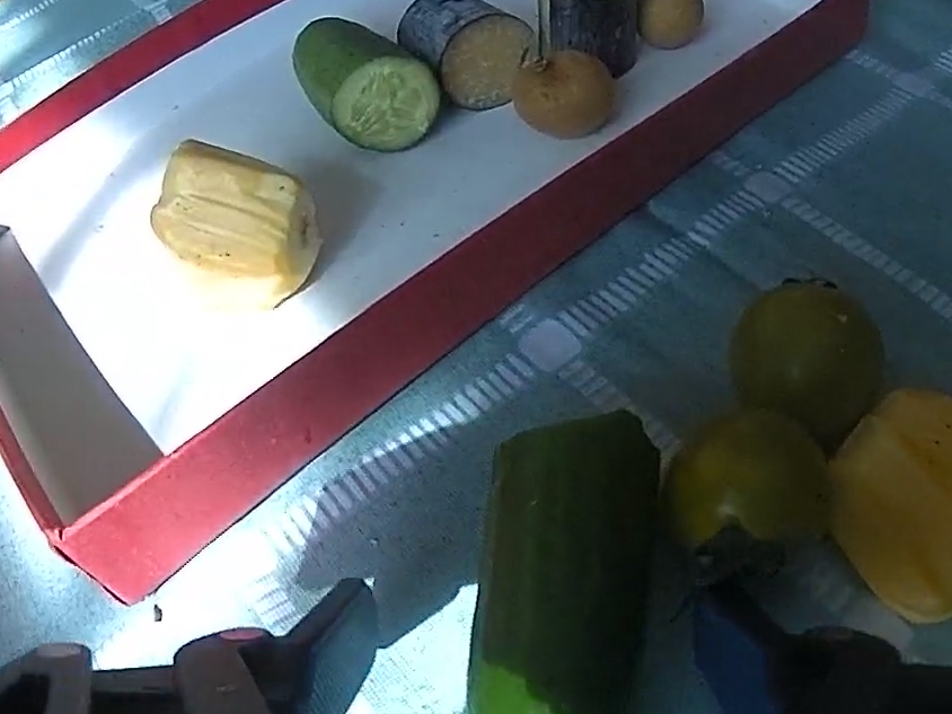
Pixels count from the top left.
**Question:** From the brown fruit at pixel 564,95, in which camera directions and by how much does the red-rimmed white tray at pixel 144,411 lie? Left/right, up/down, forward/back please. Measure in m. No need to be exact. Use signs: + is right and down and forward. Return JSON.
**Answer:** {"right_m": -0.11, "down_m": 0.09, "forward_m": -0.03}

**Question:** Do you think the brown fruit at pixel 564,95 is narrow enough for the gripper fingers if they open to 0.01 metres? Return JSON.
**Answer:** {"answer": false}

